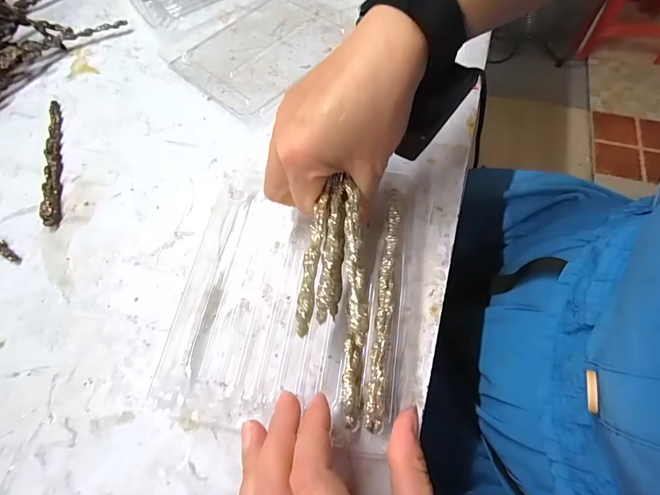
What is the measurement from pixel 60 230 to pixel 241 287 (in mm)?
160

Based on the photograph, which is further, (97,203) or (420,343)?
(97,203)

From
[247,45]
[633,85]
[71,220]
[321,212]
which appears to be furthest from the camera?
[633,85]

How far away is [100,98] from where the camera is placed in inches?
13.51

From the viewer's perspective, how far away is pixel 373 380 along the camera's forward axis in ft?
0.630

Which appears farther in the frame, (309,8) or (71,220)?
(309,8)

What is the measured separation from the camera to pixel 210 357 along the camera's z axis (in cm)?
22.5

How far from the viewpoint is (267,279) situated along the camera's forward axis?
24.6cm

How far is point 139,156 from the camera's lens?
305 millimetres

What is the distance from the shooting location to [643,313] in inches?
6.05

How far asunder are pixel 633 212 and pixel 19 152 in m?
0.528

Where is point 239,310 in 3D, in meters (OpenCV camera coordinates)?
(-0.063, 0.044, 0.237)

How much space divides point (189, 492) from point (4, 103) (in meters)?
0.410

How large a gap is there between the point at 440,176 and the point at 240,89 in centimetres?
21.2

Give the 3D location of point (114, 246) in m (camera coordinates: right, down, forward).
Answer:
(-0.167, -0.001, 0.265)

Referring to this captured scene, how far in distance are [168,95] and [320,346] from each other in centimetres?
28.7

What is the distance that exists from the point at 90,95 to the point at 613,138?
1513mm

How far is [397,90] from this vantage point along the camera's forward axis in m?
0.176

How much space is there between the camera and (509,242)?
370mm

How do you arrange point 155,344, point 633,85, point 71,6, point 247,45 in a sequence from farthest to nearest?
point 633,85 → point 71,6 → point 247,45 → point 155,344

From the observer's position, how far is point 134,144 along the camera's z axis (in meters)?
0.311

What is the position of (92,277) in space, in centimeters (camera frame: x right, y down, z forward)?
(-17.7, 2.3, 25.5)

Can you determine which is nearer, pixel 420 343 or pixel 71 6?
pixel 420 343
